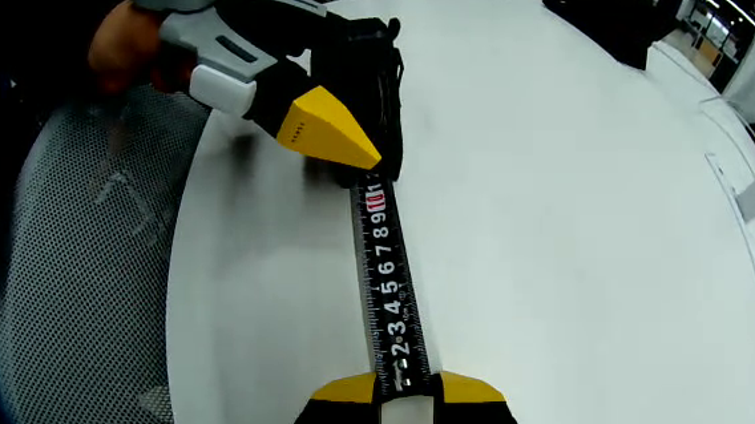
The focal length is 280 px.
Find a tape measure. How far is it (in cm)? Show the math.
Position in the image: (392, 318)
Endpoints: (362, 290), (410, 281)
Apparent span = sqrt((410 - 362)^2 + (290 - 281)^2) = 49 px
Physical span: about 2.2 cm
Distance from the camera = focal length * physical span / apparent span = 280 * 2.2 / 49 = 12.6 cm
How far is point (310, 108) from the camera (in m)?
0.11
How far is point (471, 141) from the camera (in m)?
0.19
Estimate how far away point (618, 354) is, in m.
0.12
